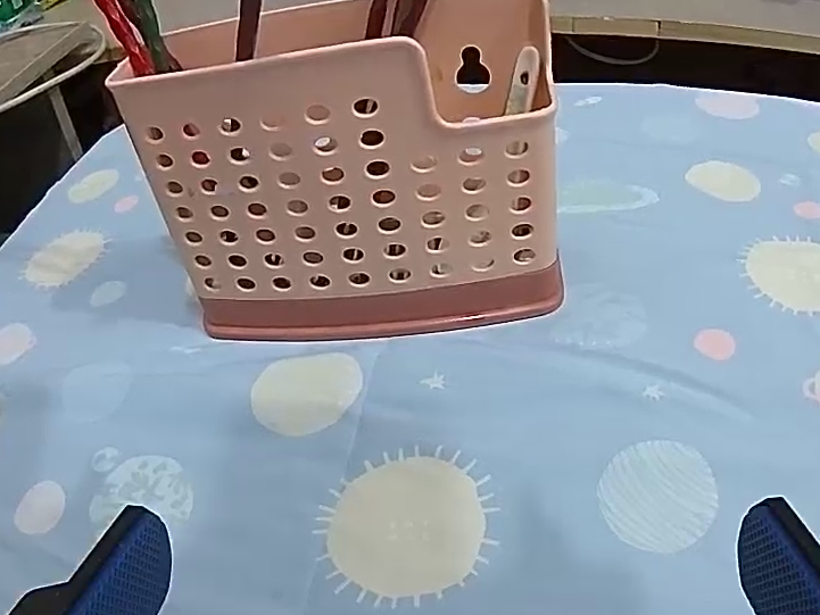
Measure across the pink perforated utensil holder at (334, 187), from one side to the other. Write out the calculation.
Physical size: about 16.0 cm
Opposite edges: (321, 4), (368, 336)
Apparent size = sqrt((368 - 321)^2 + (336 - 4)^2) = 335 px
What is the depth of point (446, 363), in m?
0.320
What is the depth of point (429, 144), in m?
0.275
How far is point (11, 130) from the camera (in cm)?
66.1
